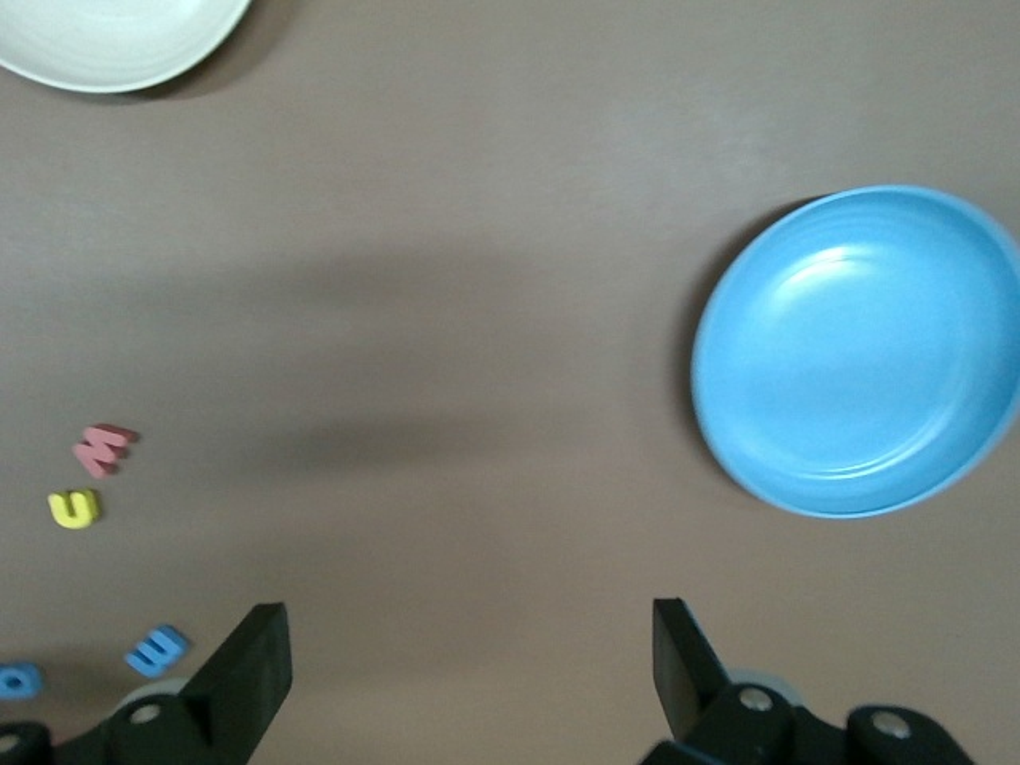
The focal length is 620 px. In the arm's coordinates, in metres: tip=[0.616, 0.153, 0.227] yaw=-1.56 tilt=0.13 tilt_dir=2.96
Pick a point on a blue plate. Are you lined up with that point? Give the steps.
Blue plate: pixel (861, 349)
Spot straight below the gripper: (501, 392)
Offset right in the picture ≈ 0.221 m
Offset up in the picture ≈ 0.026 m
Picture right, in the arm's axes = (cos(yaw), sin(yaw)) = (cos(-1.56), sin(-1.56)) = (0.011, -1.000)
Picture up, in the arm's axes = (-sin(yaw), cos(yaw)) = (1.000, 0.011)
Move = offset right * picture right + offset up * picture up = 0.221 * (0.011, -1.000) + 0.026 * (1.000, 0.011) = (0.028, -0.221) m
New position = tip + move = (0.616, 0.153) + (0.028, -0.221) = (0.644, -0.068) m
Length of the move = sqrt(0.028^2 + (-0.221)^2) = 0.223 m
Lined up (within 0.02 m)? 0.223 >= 0.02, so no
